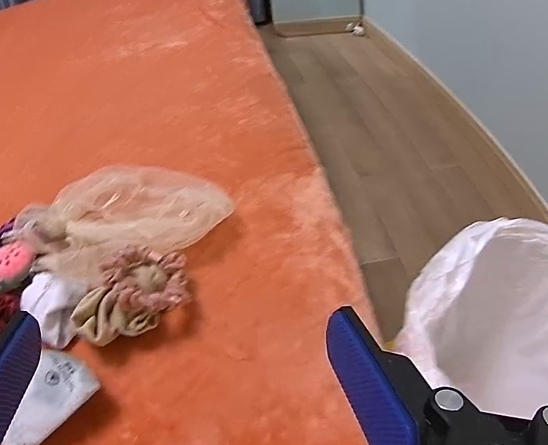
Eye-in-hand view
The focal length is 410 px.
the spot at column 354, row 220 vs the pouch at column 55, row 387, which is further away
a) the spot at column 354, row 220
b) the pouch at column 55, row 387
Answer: a)
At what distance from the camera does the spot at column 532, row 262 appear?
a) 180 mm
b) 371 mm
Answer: b)
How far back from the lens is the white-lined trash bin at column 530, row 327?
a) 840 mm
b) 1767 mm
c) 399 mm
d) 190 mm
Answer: c)
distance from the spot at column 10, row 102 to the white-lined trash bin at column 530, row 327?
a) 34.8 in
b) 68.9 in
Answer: a)
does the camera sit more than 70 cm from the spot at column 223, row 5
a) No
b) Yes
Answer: b)
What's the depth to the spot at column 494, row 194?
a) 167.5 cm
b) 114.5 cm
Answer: b)
